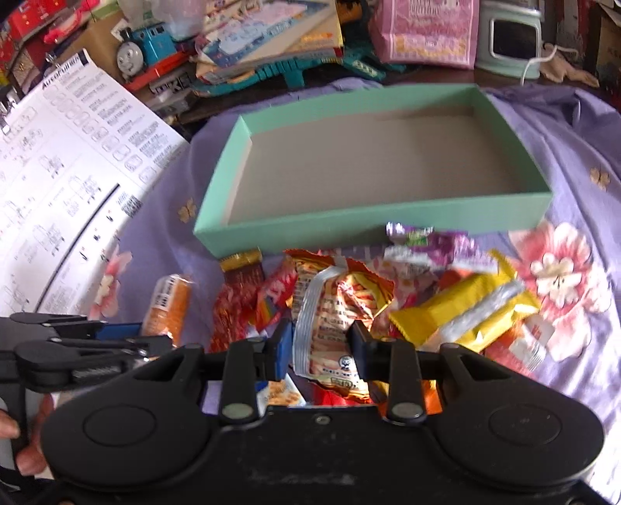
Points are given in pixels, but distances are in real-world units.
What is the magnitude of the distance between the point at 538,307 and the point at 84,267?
28.22 inches

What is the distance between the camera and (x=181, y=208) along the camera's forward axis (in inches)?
16.33

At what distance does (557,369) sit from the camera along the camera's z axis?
0.181 metres

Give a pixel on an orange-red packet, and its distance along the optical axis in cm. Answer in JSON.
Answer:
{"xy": [333, 307], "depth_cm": 14.1}

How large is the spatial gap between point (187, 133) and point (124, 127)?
17.2 cm

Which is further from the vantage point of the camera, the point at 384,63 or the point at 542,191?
the point at 384,63

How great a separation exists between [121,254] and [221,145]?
266 millimetres

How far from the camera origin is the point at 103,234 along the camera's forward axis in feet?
1.555

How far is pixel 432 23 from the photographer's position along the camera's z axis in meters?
0.366

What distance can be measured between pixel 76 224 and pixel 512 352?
28.81 inches

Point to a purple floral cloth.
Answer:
[562, 155]

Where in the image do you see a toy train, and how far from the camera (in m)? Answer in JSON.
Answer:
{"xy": [144, 46], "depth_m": 0.468}

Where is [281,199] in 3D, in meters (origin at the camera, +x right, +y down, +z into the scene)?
(-0.051, -0.075, 0.365)

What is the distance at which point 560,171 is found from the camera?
282 mm

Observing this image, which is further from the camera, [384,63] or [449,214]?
[384,63]

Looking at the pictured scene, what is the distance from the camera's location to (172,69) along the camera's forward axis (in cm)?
62.0

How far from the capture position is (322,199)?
0.347m

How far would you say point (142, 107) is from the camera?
566 millimetres

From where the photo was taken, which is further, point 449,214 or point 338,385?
point 449,214

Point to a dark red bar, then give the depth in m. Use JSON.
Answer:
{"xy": [237, 295], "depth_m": 0.302}

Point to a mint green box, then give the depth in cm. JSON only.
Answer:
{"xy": [368, 227], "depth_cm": 26.0}

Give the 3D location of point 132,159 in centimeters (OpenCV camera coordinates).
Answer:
(-43.7, -22.5, 53.6)

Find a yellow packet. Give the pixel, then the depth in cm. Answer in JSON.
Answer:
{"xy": [466, 310], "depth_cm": 19.8}
